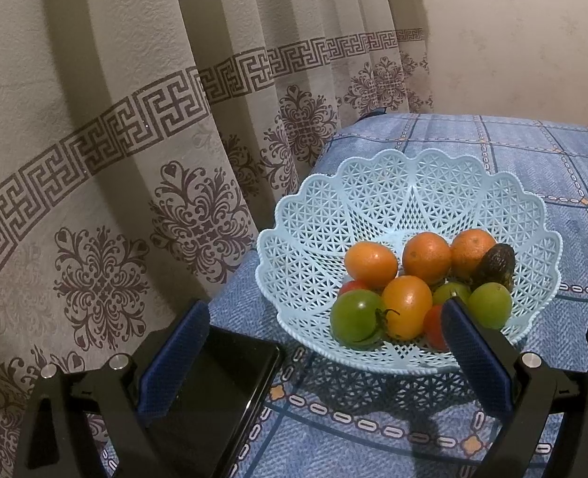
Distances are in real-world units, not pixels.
[request] Tell me how far it is between pixel (344, 178) and pixel (145, 282).
[reply] 25.0 centimetres.
[request] please estimate depth for pixel (145, 282)
[reply] 30.2 centimetres.
[request] Which object lies further away from the lens, pixel (562, 160) or pixel (535, 113)?
[reply] Pixel (535, 113).
[request] pixel (357, 88) further than 30 centimetres from cam
[reply] Yes.
